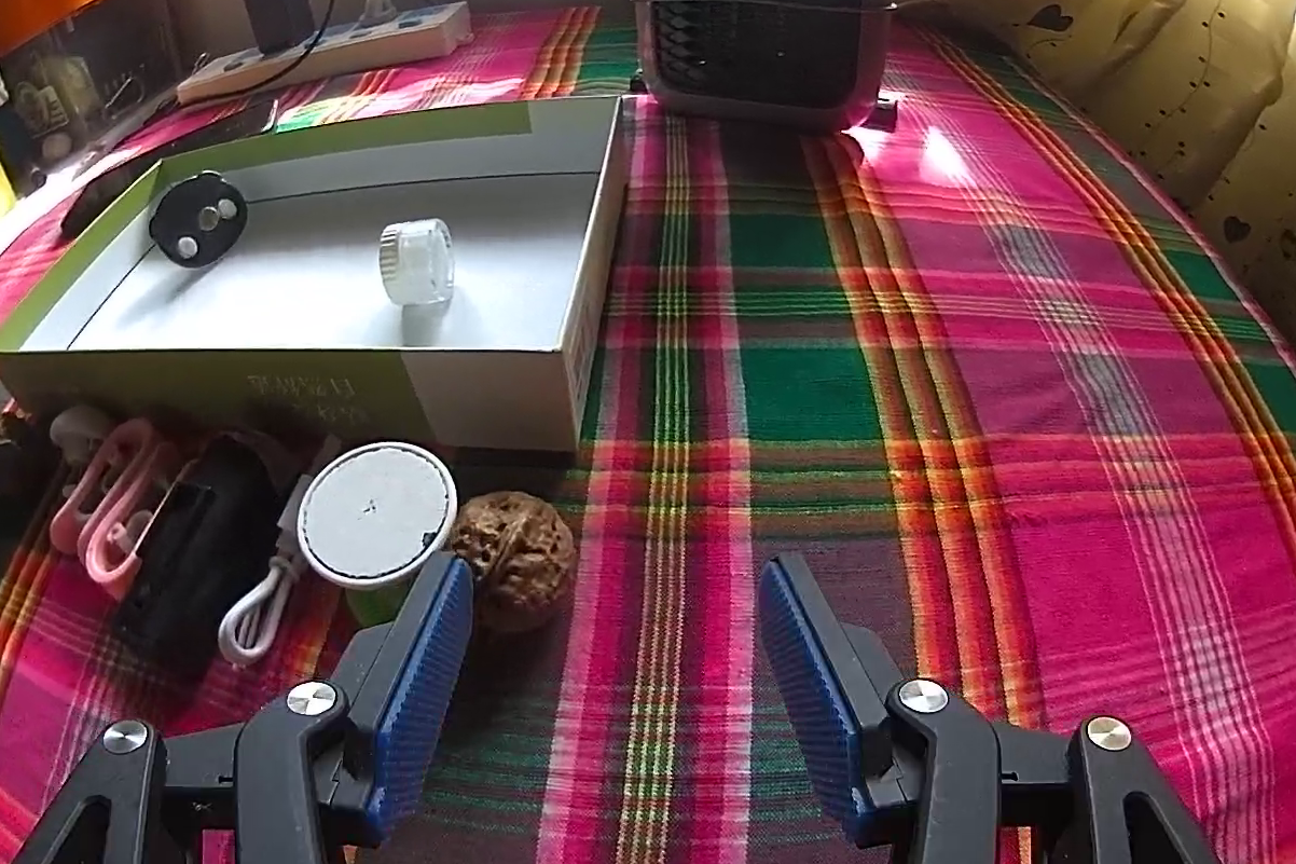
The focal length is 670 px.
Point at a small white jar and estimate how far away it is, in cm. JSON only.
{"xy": [416, 260], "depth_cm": 19.5}
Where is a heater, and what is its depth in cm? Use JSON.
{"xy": [761, 1], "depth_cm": 24.0}
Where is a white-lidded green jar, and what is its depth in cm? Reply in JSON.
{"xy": [375, 509], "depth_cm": 12.5}
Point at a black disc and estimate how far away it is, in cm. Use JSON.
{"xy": [197, 217], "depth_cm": 24.4}
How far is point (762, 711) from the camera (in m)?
0.122
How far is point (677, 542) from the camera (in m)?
0.151
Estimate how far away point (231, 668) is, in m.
0.132
